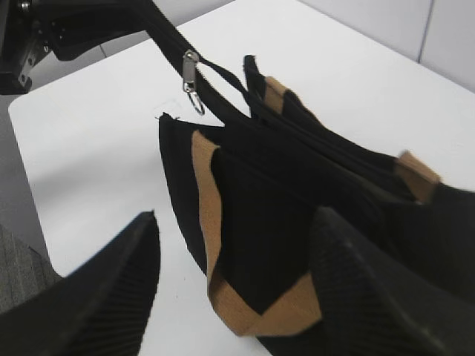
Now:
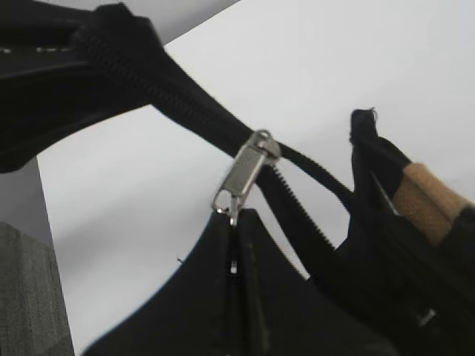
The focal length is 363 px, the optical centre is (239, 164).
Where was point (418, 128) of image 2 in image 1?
[309, 108]
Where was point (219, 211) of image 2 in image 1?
moved
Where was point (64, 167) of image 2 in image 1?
[47, 133]
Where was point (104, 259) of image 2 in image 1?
[82, 192]
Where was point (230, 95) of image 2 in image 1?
hidden
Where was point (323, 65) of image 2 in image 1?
hidden
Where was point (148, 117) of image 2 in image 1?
[119, 99]
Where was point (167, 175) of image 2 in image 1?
[134, 137]
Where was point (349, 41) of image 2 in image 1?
[272, 55]
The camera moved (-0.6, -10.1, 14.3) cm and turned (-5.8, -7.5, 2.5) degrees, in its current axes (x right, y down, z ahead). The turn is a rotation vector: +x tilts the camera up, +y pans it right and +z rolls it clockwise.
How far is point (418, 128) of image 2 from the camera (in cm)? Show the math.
In image 1: (309, 108)
Lens distortion: small
Corrected for the turn = (309, 108) rotated by (5.8, 7.5, -2.5) degrees = (359, 63)
Disparity in y = 63 - 128 = -65 px
Pixels from centre = 63 - 164 = -101 px
Depth = (focal length × move down - pixels from centre × move ahead) / disparity = (363 × (-10.1) - (-101) × 14.3) / (-65) = (-3666.3 - (-1444.3)) / (-65) = -2222 / (-65) = 34.2 cm
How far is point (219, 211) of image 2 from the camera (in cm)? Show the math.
In image 1: it moved, so can't triangulate
Depth ≈ 11.1 cm
